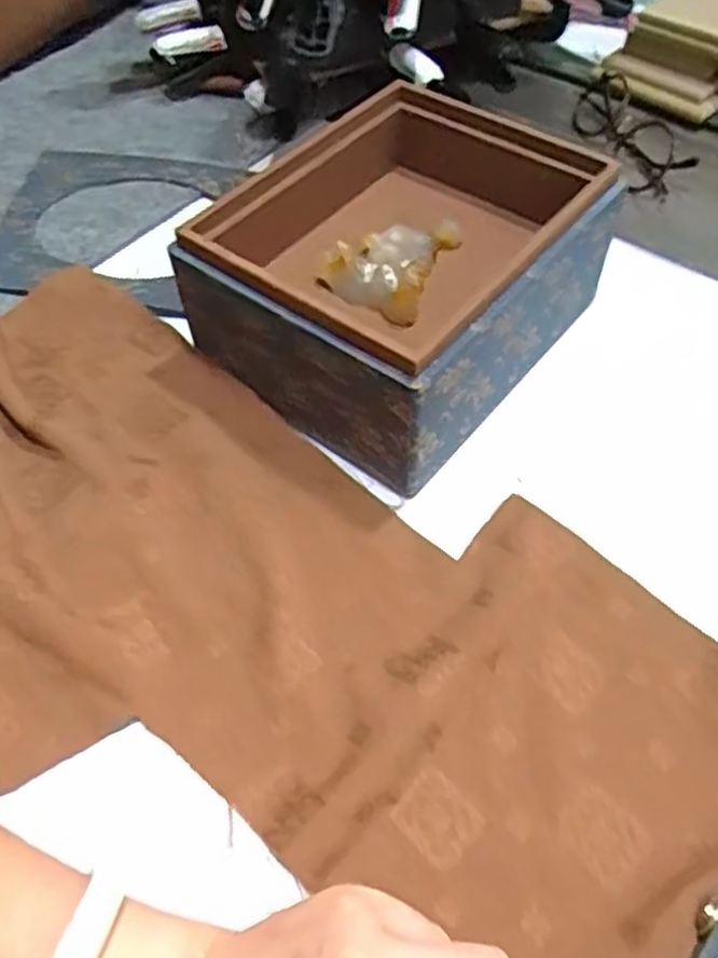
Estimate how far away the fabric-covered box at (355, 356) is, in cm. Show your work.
Edge pixels: (553, 137), (291, 426)
Real size: about 23.2 cm
Size in the image = sqrt((553 - 291)^2 + (426 - 137)^2) = 390 px
Focal length: about 760 px
Depth = focal length * real size / size in the image = 760 * 23.2 / 390 = 45.2 cm
